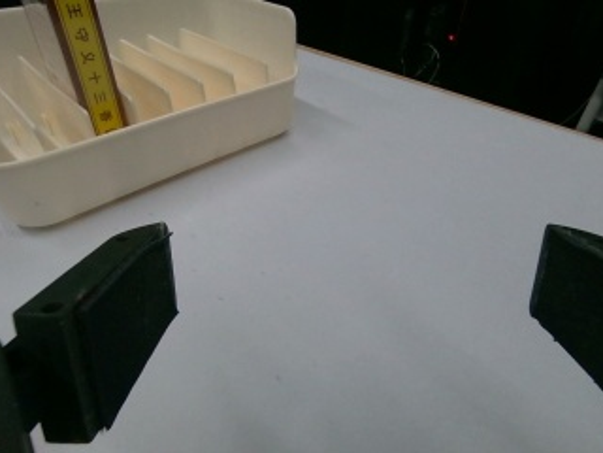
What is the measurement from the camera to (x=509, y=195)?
0.292 meters

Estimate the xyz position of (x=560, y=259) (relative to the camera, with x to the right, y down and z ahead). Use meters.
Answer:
(0.055, 0.007, 0.084)

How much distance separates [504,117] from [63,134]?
38.6cm

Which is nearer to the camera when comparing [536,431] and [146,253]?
[146,253]

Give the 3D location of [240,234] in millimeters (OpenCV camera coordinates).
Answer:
(-37, 5, 252)

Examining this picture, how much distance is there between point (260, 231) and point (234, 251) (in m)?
0.024

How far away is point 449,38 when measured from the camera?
1653mm

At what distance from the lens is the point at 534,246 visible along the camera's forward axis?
251mm

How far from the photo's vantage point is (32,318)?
0.060 meters

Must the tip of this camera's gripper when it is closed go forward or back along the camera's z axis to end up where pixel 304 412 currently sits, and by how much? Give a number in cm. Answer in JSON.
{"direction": "forward", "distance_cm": 5.8}

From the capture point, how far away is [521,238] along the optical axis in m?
0.257

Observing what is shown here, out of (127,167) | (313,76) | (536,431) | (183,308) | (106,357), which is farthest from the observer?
(313,76)

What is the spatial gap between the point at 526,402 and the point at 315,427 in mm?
93

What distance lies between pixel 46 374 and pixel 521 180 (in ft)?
1.072

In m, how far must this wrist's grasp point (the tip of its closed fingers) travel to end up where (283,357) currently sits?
0.097

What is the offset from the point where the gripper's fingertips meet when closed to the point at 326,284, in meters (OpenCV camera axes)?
(0.001, 0.025, 0.112)

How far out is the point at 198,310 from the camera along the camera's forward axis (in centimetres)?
20.9

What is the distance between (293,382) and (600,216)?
24.4cm

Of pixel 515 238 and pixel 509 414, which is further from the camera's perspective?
pixel 515 238

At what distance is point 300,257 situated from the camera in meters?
0.239

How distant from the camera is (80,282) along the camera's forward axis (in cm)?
6.9

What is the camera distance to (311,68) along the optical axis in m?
0.474

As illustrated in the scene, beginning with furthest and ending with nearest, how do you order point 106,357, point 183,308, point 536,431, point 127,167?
point 127,167 > point 183,308 > point 536,431 > point 106,357

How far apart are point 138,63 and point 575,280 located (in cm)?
34.0

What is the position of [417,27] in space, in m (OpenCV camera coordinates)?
(0.467, -0.799, 1.622)

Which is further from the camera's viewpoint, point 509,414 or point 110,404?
point 509,414

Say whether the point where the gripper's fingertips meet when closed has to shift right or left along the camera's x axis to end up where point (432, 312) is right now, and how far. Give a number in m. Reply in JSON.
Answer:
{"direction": "right", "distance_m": 0.055}
